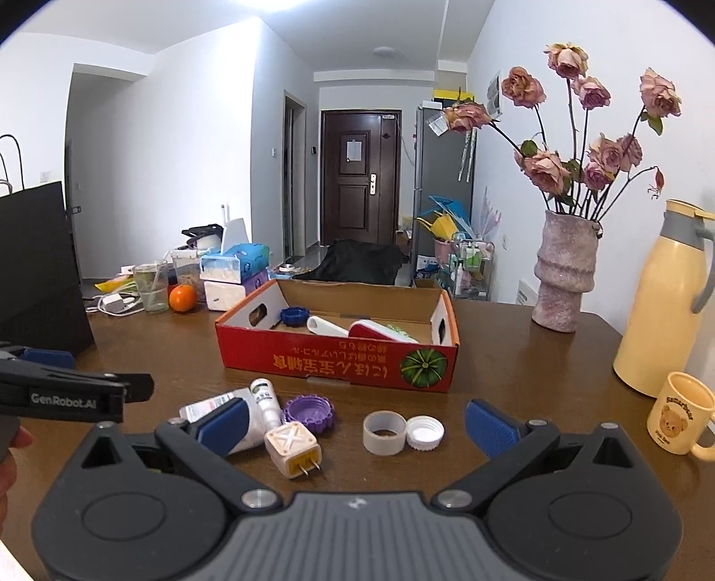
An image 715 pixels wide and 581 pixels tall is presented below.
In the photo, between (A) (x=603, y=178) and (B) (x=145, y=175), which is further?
(B) (x=145, y=175)

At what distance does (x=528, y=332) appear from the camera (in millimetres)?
602

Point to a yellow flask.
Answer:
(666,300)

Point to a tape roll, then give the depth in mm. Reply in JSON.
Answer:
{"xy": [384, 432], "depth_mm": 345}

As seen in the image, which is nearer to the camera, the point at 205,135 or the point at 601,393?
the point at 601,393

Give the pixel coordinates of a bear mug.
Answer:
(682,414)

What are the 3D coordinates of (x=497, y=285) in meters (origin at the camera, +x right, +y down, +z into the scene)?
(0.882, -0.238, 1.986)

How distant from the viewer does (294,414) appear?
0.36 metres

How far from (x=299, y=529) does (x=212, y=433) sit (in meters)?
0.06

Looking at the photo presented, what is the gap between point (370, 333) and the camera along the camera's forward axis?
0.47 m

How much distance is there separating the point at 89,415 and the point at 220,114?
320.4 cm

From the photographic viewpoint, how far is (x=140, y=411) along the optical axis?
35.5cm

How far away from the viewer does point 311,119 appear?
3.97 meters

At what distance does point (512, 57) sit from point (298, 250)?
3.37 meters

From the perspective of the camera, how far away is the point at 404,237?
4.46m

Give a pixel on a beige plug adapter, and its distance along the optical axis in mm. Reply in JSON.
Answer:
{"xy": [293, 449], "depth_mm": 284}

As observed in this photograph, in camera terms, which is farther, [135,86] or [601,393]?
[135,86]

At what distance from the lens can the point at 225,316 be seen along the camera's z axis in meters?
0.46

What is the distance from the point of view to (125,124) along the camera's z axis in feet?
8.18

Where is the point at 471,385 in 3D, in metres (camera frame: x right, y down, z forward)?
(0.158, 0.087, 0.443)

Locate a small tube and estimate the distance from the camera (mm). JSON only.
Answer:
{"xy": [266, 400], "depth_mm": 356}

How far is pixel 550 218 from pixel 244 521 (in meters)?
0.69

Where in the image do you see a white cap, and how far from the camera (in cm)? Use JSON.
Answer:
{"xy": [426, 432], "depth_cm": 33.3}
